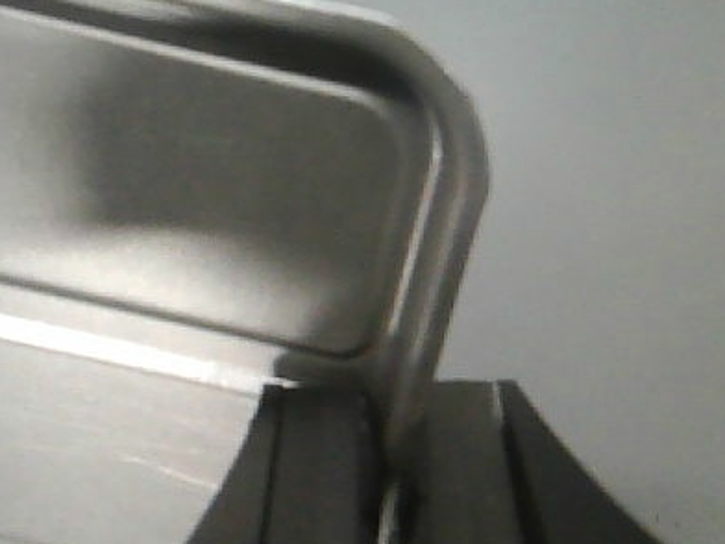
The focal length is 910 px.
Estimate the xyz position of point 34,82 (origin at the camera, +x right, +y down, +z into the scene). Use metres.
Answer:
(-0.042, -0.025, 0.118)

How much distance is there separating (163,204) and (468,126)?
0.042m

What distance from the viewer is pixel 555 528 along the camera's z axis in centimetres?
8.4

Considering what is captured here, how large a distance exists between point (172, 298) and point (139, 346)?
1.1cm

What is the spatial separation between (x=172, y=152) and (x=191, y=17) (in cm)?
1.8

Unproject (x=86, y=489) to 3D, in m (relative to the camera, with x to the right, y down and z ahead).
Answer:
(-0.045, 0.035, 0.154)

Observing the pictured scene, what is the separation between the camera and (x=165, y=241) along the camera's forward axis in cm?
12.5

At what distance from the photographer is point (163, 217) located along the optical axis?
0.123 m

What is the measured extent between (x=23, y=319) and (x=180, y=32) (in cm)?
5.1

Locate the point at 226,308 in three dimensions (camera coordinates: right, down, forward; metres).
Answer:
(-0.019, 0.005, 0.128)

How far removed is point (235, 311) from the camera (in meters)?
0.128

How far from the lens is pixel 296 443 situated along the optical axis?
102 millimetres

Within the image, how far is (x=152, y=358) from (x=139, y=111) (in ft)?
0.125

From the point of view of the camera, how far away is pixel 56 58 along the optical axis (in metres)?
0.116

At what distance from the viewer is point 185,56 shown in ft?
0.374

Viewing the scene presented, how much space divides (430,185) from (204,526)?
0.050 m

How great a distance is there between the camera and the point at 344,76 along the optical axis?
11.2 centimetres

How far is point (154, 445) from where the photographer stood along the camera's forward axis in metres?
0.144
